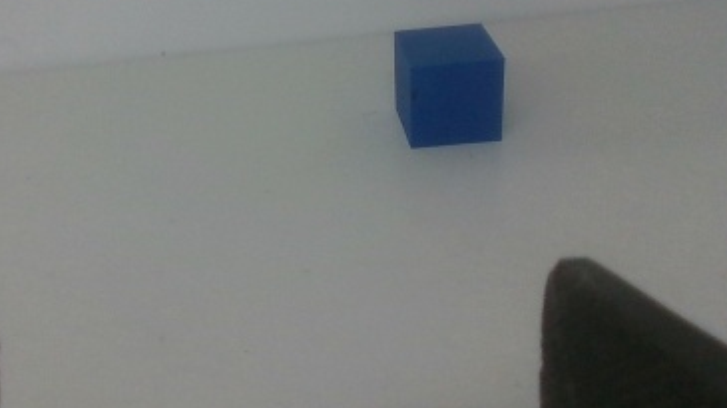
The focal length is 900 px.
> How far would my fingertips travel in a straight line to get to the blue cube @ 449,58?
0.377 metres away.
